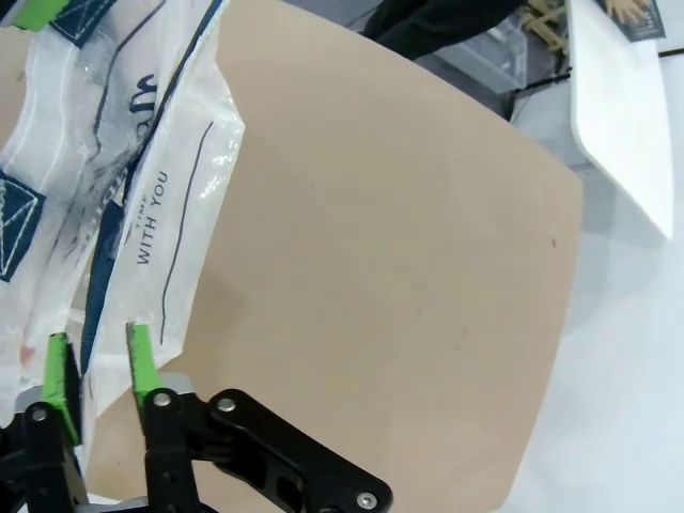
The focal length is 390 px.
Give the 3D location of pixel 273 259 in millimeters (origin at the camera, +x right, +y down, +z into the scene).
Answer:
(-74, -5, 407)

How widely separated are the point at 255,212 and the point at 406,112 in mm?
195

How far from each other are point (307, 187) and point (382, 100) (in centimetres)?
12.6

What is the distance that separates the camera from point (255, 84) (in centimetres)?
41.2

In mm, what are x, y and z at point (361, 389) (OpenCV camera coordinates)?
(20, 133, 396)

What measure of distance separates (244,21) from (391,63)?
20.0cm

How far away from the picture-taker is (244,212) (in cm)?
41.1

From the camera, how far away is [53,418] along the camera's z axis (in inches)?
3.16

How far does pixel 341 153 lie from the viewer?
1.309ft

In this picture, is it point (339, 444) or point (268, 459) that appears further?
point (339, 444)

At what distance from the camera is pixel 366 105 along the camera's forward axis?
1.300 ft

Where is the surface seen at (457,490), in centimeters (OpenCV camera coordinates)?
(13.4, 26.3, 38.4)

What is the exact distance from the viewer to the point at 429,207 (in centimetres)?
38.9

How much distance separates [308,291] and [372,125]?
0.189 m

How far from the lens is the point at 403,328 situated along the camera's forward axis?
0.392 metres

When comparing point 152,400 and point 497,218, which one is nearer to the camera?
point 152,400

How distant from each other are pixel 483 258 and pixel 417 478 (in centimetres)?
25.7

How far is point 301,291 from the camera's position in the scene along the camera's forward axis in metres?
0.403

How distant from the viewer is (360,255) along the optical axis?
397mm

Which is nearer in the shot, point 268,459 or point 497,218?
point 268,459

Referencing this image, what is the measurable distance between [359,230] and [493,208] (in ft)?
0.467
